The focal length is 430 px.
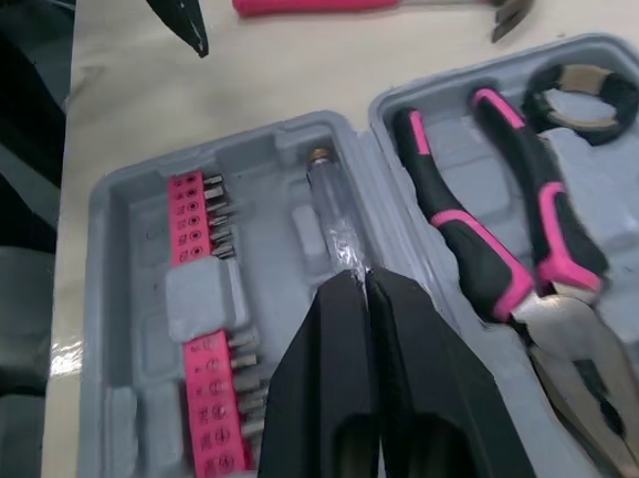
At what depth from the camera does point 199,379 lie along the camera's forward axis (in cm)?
14.4

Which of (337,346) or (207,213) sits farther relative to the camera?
(207,213)

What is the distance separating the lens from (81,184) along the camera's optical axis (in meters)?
0.22

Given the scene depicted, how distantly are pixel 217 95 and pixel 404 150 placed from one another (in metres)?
0.12

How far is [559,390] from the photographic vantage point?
0.419 feet

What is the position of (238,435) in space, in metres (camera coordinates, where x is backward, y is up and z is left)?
(-0.134, -0.061, 0.025)

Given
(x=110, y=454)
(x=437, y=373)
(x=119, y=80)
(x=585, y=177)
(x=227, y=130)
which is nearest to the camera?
(x=437, y=373)

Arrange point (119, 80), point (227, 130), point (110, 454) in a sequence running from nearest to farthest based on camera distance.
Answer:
1. point (110, 454)
2. point (227, 130)
3. point (119, 80)

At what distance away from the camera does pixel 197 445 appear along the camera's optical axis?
135 mm

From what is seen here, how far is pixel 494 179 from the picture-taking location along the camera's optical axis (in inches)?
6.86

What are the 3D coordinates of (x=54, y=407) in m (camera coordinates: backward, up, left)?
(-0.163, -0.064, 0.100)

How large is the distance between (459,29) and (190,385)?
22.5 cm

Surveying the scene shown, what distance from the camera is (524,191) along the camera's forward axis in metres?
0.17

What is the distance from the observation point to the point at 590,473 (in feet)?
0.39

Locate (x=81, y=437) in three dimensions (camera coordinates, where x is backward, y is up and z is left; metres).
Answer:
(-0.140, -0.065, 0.077)

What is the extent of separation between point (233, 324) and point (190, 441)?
4.0 cm

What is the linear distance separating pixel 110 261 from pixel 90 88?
14.7 centimetres

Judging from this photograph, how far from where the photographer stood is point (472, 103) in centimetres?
19.4

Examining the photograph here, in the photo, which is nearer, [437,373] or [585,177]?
[437,373]

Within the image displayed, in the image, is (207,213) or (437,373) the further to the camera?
(207,213)

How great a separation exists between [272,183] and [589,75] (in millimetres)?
149

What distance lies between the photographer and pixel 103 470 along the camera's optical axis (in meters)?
0.14
